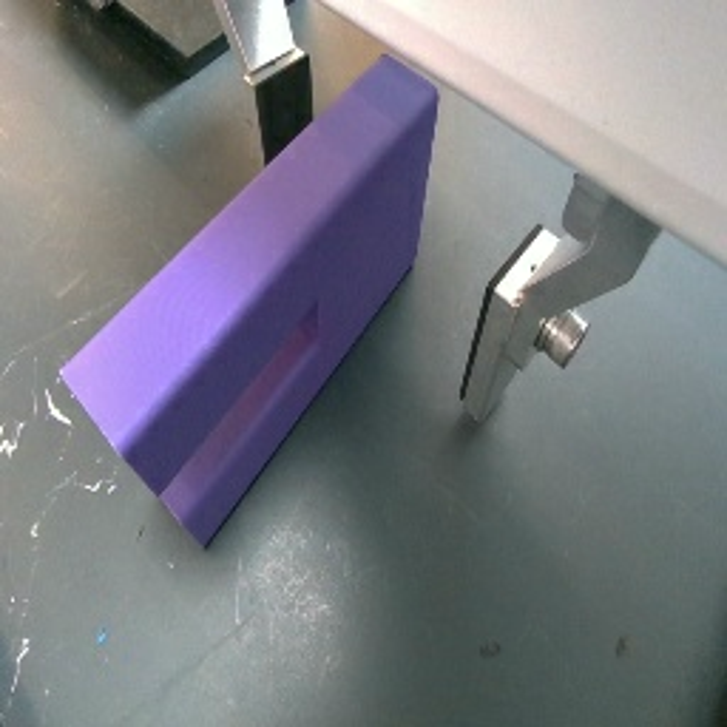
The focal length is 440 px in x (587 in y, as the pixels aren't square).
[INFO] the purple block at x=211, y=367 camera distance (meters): 0.087
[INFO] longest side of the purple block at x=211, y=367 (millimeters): 98
